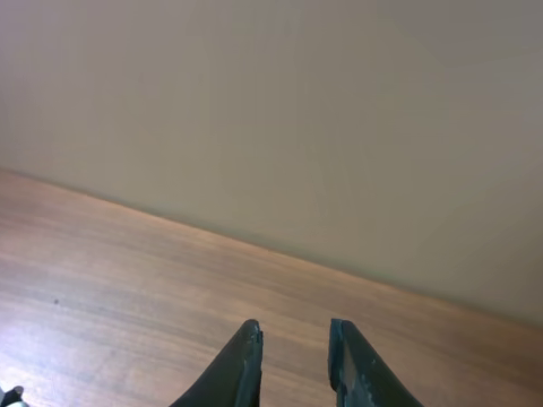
- 450 millimeters — is pixel 97,202 closer than that to the camera? Reply YES or NO.
- NO
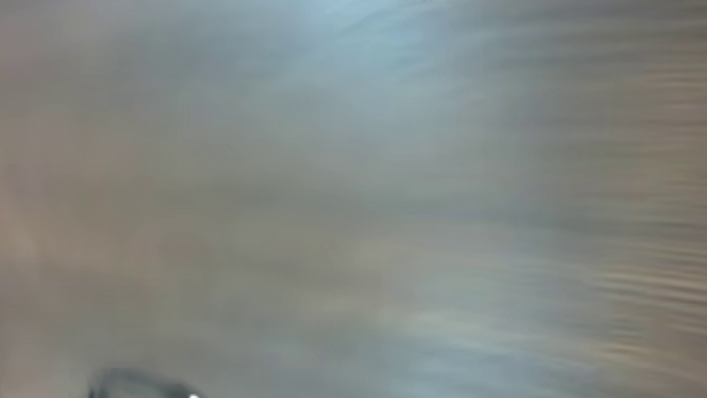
- 140 millimeters — is pixel 513,81 closer than that to the camera? Reply YES or NO.
- NO
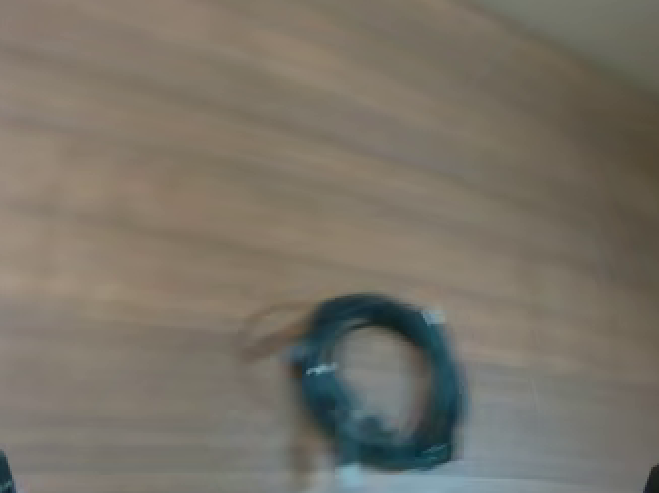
- 940 millimeters — is pixel 81,13 closer than that to the camera? Reply YES or NO.
- YES
